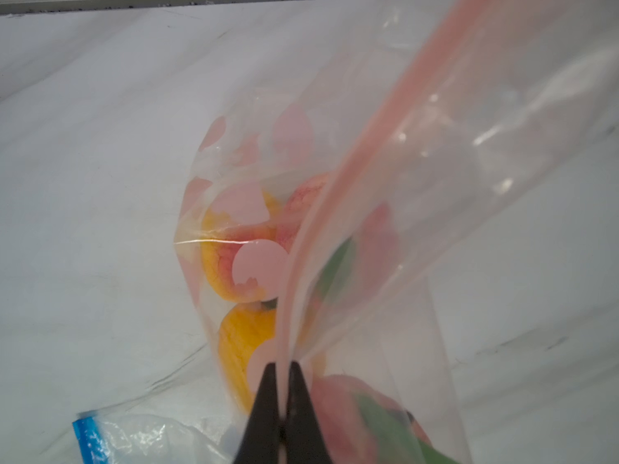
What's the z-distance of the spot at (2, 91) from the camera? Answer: From where the picture was taken, the spot at (2, 91) is about 179 mm away.
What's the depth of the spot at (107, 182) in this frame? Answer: The spot at (107, 182) is at a depth of 187 mm.
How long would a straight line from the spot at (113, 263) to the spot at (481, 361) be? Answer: distance from the spot at (113, 263) to the spot at (481, 361) is roughly 271 mm
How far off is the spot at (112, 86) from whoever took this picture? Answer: The camera is separated from the spot at (112, 86) by 184 mm.
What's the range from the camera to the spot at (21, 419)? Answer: The depth of the spot at (21, 419) is 193 mm.
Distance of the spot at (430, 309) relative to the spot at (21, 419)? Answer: The real-world distance between the spot at (21, 419) and the spot at (430, 309) is approximately 315 mm.
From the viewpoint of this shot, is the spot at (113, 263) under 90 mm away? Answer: No
